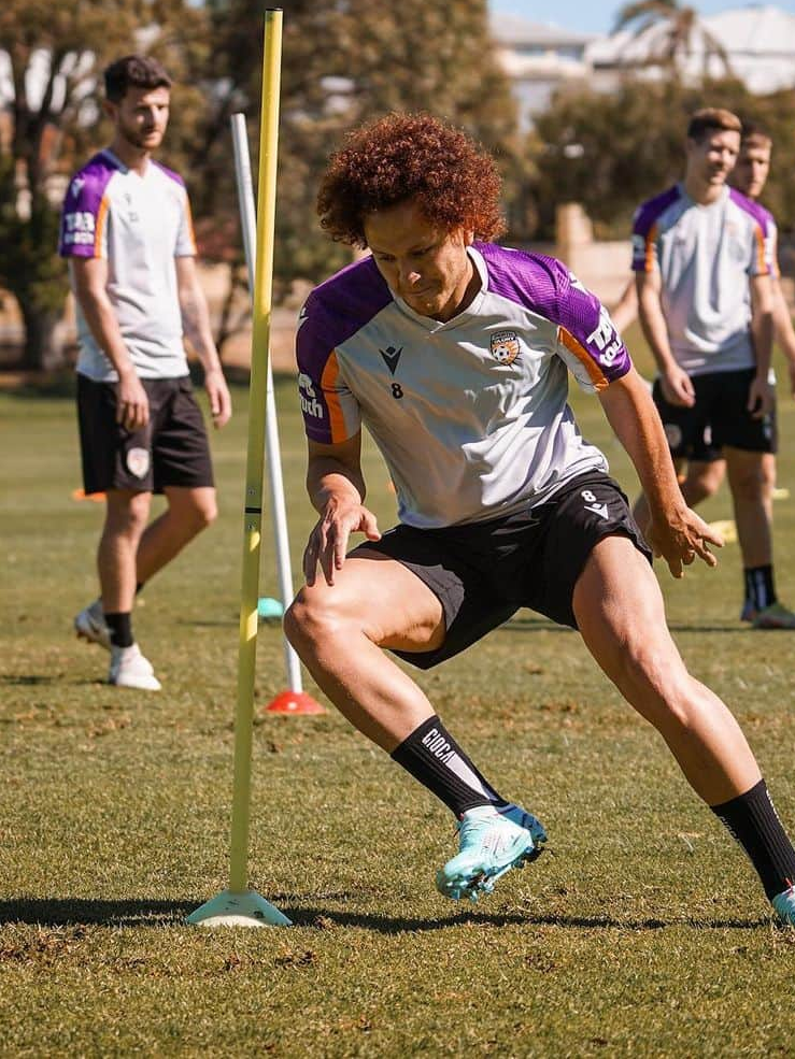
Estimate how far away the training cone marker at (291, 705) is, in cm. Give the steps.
Edges: (264, 710), (325, 710)
Physical size across the line of sight ≈ 25.9 cm
Size in pixels = 325 − 264 = 61 px
Focal length ≈ 1920 px
Distance = focal length × physical size / size in pixels = 1920 × 25.9 / 61 = 815.2 cm
